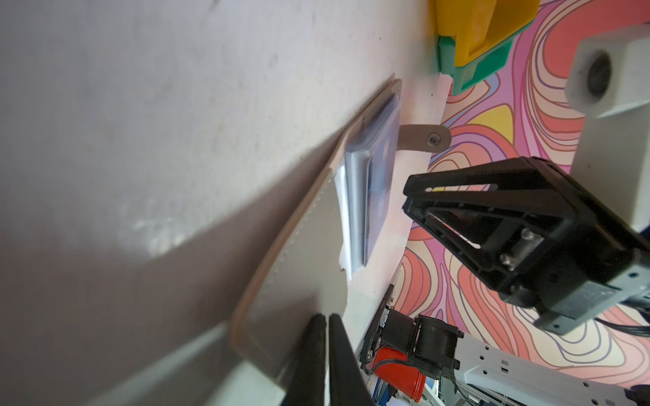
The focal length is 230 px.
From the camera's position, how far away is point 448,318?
705 mm

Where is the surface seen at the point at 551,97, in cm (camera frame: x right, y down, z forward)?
(54.5, -23.3, 54.9)

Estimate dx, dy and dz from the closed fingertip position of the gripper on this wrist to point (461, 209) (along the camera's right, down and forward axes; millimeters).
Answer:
(86, -45, 50)

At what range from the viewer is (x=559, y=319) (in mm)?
127

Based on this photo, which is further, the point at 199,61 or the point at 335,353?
the point at 335,353

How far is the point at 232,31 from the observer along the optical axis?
1.74 inches

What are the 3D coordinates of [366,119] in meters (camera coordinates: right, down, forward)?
(0.019, -0.036, 0.109)

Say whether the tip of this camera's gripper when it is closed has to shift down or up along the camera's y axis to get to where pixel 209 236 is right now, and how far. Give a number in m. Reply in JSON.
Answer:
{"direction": "up", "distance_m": 0.043}

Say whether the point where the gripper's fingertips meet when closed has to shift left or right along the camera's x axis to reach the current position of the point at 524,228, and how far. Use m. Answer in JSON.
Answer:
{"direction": "right", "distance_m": 0.118}

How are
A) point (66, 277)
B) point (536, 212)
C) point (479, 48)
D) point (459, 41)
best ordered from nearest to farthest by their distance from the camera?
point (66, 277) → point (536, 212) → point (459, 41) → point (479, 48)

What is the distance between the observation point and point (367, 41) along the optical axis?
95mm

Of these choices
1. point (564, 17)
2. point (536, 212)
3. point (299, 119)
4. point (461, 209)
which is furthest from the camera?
point (564, 17)

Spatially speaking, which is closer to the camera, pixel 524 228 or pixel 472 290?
pixel 524 228

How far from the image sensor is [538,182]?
145 mm

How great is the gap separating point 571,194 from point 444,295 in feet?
2.22

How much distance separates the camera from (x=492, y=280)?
0.15m

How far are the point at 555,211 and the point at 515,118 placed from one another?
62.5 cm

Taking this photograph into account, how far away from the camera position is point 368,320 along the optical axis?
367 millimetres

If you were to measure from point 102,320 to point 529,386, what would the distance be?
0.48m

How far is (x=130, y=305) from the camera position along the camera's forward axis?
0.04 m

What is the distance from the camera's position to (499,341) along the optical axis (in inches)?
25.58

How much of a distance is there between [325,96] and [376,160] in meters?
0.04

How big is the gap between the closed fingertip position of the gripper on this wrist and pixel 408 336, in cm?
40.2

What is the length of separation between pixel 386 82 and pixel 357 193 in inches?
2.82

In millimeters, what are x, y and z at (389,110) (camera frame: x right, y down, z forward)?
(34, -45, 122)

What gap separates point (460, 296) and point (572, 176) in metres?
0.65

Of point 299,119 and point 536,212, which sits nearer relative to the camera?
point 299,119
